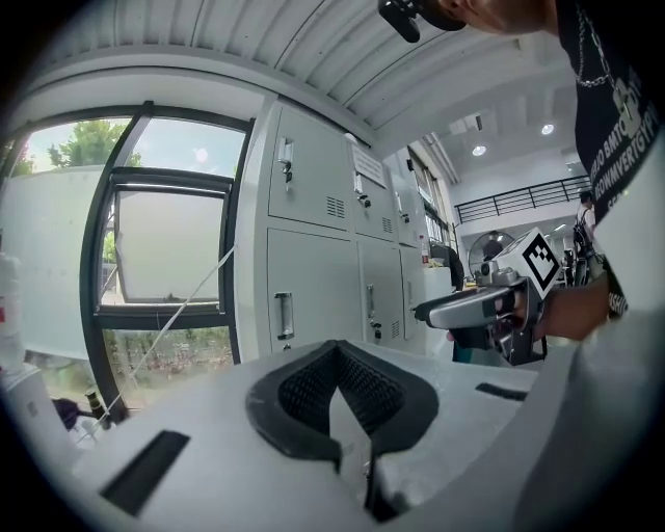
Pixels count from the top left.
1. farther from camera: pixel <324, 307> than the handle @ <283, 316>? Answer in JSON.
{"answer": true}
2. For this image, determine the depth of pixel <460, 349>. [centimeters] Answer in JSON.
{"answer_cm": 121.4}
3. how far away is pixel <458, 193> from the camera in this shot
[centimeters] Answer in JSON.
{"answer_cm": 510.6}
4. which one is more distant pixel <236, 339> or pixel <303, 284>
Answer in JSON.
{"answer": "pixel <236, 339>"}
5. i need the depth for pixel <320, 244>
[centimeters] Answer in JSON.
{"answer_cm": 42.8}
